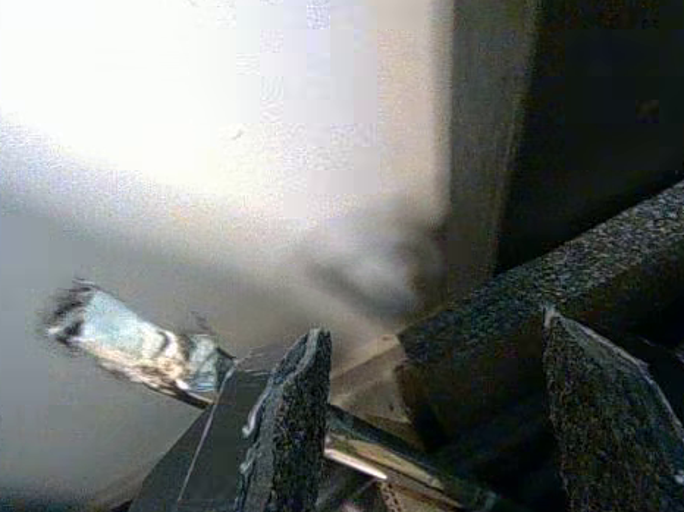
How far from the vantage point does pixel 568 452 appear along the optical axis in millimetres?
96

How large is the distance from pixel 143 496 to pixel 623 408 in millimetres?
60

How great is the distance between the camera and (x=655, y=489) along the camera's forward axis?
6.7 cm

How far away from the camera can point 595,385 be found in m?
0.08

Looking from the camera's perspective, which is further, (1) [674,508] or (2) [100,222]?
(2) [100,222]

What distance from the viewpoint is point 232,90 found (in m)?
0.31

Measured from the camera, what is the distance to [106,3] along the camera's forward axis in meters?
0.24

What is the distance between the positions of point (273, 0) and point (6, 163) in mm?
143

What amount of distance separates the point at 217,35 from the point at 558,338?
234 millimetres

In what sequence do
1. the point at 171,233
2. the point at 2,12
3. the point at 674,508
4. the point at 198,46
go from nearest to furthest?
the point at 674,508 → the point at 2,12 → the point at 198,46 → the point at 171,233

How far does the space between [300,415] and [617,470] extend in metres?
0.04

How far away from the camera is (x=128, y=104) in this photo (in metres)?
0.29

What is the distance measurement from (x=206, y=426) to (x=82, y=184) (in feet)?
0.90

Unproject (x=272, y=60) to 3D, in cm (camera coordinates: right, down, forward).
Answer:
(-3.4, -9.7, 30.7)

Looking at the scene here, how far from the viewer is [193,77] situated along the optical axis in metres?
0.29

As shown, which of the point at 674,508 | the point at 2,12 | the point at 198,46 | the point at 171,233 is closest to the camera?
the point at 674,508

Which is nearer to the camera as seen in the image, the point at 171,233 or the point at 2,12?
the point at 2,12

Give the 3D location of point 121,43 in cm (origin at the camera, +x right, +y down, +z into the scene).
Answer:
(-9.2, -8.9, 26.2)

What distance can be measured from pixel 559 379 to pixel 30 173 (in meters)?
0.28

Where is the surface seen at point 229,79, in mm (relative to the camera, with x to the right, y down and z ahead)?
(-56, -88, 308)

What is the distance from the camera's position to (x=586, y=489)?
8.7 cm

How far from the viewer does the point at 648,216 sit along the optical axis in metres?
0.22

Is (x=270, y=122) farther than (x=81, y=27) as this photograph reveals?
Yes
